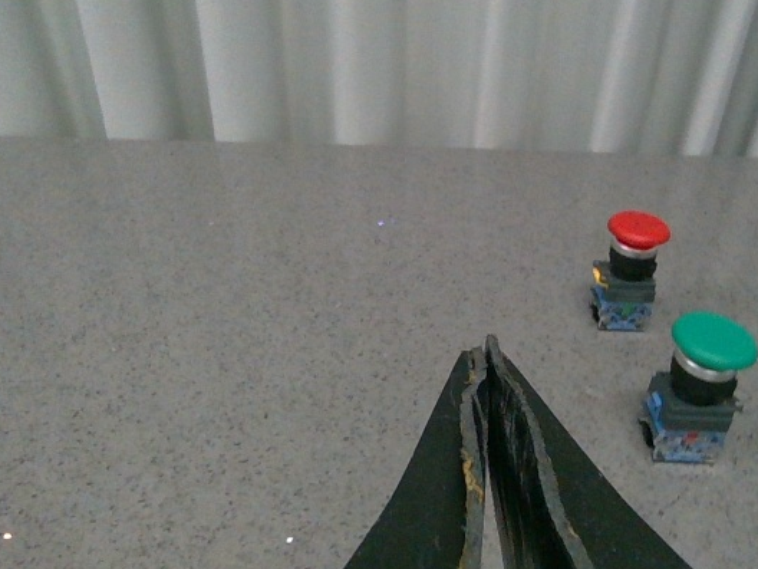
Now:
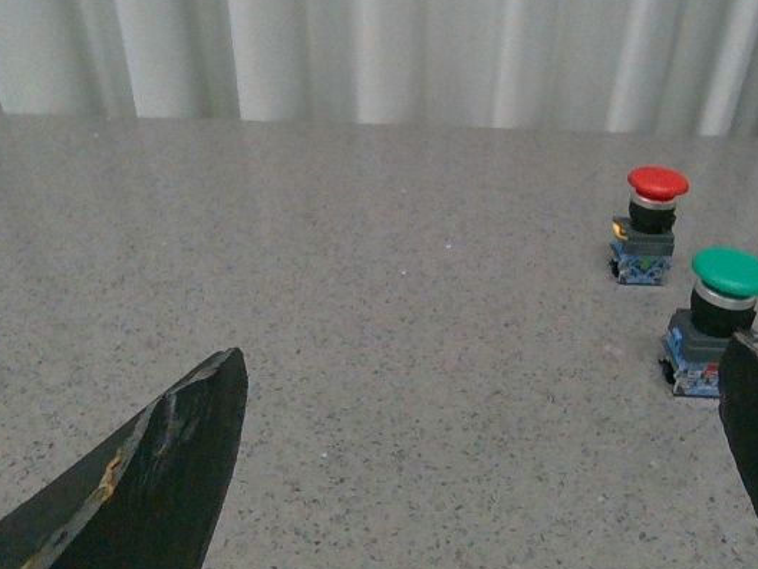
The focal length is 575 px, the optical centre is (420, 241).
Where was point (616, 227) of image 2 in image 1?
[596, 273]
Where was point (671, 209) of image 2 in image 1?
[651, 257]
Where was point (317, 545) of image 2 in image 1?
out of view
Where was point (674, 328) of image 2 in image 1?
[653, 392]
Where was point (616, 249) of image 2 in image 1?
[597, 294]
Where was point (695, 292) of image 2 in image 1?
[675, 360]
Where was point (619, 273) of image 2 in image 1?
[599, 319]
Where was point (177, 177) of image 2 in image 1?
[146, 209]
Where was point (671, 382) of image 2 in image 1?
[650, 447]
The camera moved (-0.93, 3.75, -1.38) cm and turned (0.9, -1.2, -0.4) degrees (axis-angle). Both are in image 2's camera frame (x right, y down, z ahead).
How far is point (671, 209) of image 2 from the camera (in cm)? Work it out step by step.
Same point in image 1: (651, 257)
Lens distortion: small
Without the rotation = (651, 257) rotated by (-0.9, 1.2, 0.4) degrees = (665, 268)
Parallax in y = 268 − 209 = 59 px
Pixels from centre = 268 − 241 = 27 px
Depth = (focal length × move down − pixels from centre × move ahead) / parallax = (575 × 3.75 − 27 × (-1.38)) / 59 = (2156.25 − (-37.26)) / 59 = 2193.51 / 59 = 37.2 cm
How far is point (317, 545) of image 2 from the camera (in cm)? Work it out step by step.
Same point in image 1: out of view, so can't triangulate
Estimated depth ≈ 23.0 cm
